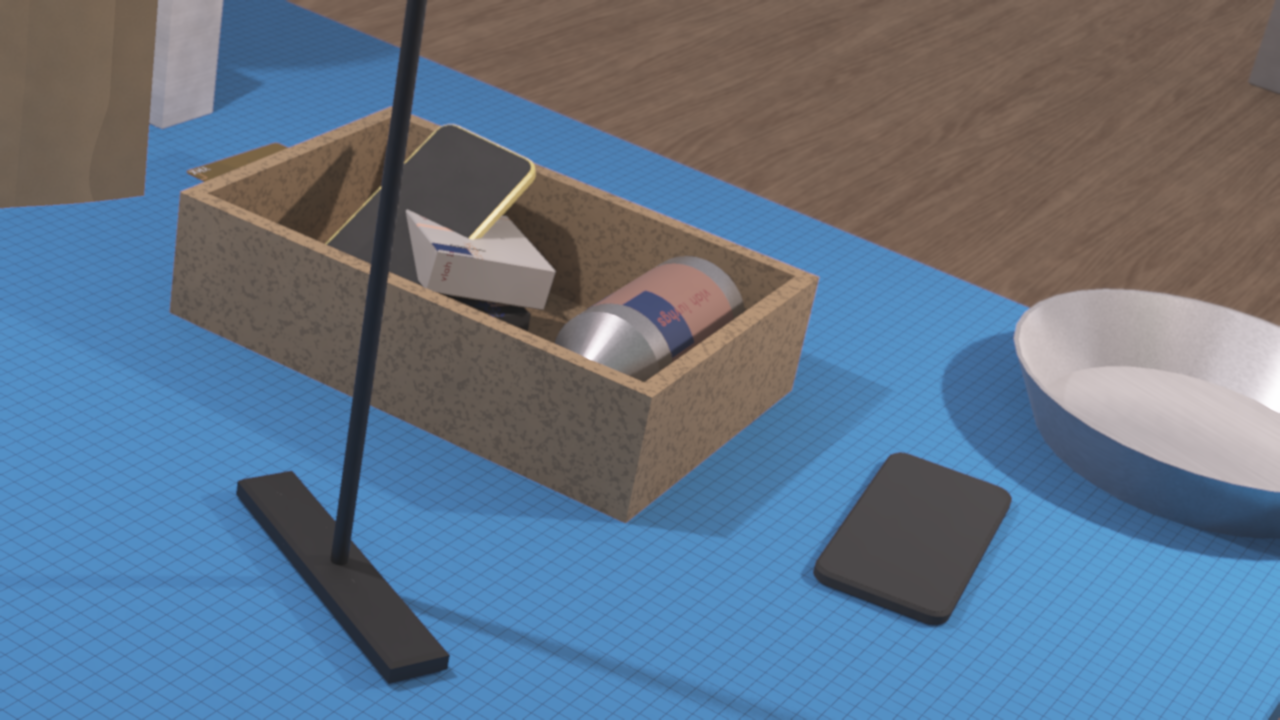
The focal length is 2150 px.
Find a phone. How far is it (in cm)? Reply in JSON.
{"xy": [914, 538], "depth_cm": 112.2}
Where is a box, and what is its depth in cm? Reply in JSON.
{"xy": [480, 263], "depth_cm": 118.8}
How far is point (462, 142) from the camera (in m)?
1.257
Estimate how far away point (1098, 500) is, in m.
1.211
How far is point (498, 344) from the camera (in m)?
1.101
